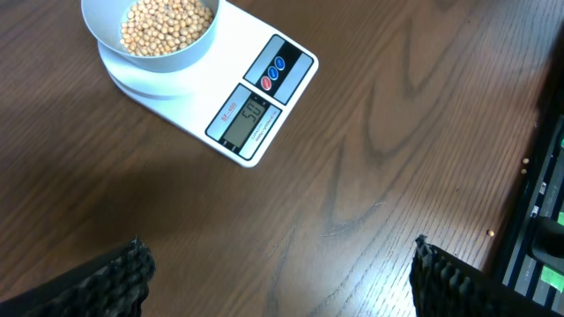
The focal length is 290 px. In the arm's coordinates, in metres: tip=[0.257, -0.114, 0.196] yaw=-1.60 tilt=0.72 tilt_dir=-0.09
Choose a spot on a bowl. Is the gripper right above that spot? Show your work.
Bowl: pixel (104, 12)
Spot straight below the gripper: (271, 243)
Error right in the picture ~ -0.161 m
Error up in the picture ~ 0.204 m
Picture right, in the arm's axes = (cos(yaw), sin(yaw)) = (cos(-1.60), sin(-1.60)) = (-0.029, -1.000)
Picture up, in the arm's axes = (-sin(yaw), cos(yaw)) = (1.000, -0.029)
Move = error right * picture right + error up * picture up = -0.161 * (-0.029, -1.000) + 0.204 * (1.000, -0.029) = (0.209, 0.155) m
Goal = tip + move = (0.257, -0.114) + (0.209, 0.155) = (0.466, 0.041) m
Length of the move = sqrt(0.209**2 + 0.155**2) = 0.260 m
Lined up (within 0.02 m)? 0.260 >= 0.02, so no
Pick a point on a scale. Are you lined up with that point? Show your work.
Scale: pixel (227, 98)
Spot straight below the gripper: (271, 243)
Error right in the picture ~ -0.050 m
Error up in the picture ~ 0.148 m
Picture right, in the arm's axes = (cos(yaw), sin(yaw)) = (cos(-1.60), sin(-1.60)) = (-0.029, -1.000)
Picture up, in the arm's axes = (-sin(yaw), cos(yaw)) = (1.000, -0.029)
Move = error right * picture right + error up * picture up = -0.050 * (-0.029, -1.000) + 0.148 * (1.000, -0.029) = (0.149, 0.046) m
Goal = tip + move = (0.257, -0.114) + (0.149, 0.046) = (0.406, -0.068) m
Length of the move = sqrt(0.149**2 + 0.046**2) = 0.156 m
Lined up (within 0.02 m)? 0.156 >= 0.02, so no
